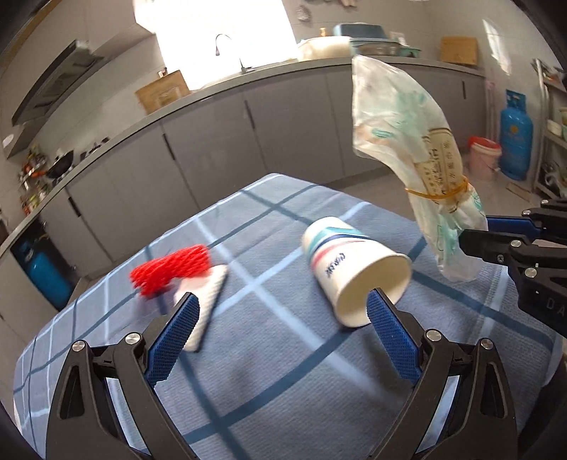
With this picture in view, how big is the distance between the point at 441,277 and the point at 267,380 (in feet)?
0.576

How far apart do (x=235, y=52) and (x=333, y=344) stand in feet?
5.275

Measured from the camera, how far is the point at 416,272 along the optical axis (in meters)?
0.175

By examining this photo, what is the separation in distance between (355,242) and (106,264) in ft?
5.639

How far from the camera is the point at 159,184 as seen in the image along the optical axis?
103.0 cm

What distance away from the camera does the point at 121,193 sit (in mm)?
991

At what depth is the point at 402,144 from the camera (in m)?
0.099

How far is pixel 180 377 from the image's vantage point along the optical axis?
0.496 ft

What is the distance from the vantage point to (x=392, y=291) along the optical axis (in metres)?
0.155

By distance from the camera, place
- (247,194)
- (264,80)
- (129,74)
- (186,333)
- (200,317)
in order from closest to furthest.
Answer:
(186,333) → (200,317) → (247,194) → (264,80) → (129,74)

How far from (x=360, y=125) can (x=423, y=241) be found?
0.529 feet

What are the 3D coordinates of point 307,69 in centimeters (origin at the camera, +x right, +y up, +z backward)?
(13.1, 79.0, -84.5)

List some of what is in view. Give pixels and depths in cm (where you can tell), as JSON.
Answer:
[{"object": "blue checked tablecloth", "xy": [284, 382], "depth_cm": 13.6}, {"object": "blue gas cylinder", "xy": [512, 136]}, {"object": "pink bucket", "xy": [484, 155]}, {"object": "folded white tissue", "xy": [204, 301], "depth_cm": 20.5}, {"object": "red foam net", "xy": [170, 271]}, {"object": "white paper cup", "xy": [349, 268], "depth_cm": 13.6}]

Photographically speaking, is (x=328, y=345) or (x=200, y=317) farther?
(x=200, y=317)

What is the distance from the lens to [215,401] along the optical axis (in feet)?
0.429

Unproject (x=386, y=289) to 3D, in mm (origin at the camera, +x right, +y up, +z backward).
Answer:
(81, -44, -150)

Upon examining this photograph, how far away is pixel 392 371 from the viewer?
11.8 centimetres

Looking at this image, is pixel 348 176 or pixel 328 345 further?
pixel 348 176
